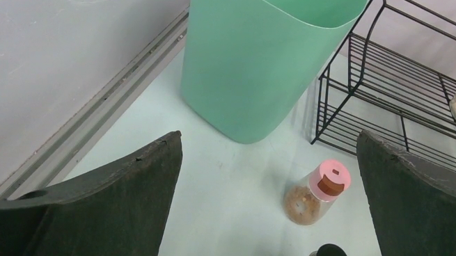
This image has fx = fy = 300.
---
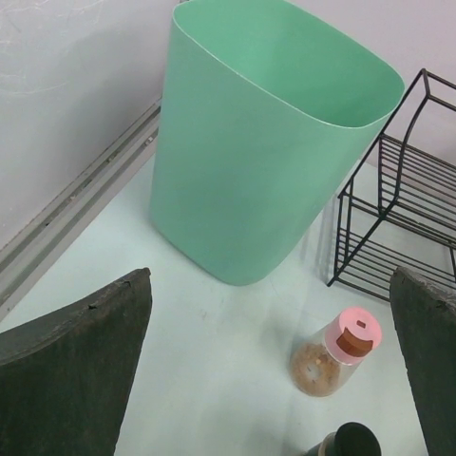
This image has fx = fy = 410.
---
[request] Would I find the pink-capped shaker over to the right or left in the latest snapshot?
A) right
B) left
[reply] A
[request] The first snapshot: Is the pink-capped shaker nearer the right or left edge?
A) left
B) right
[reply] B
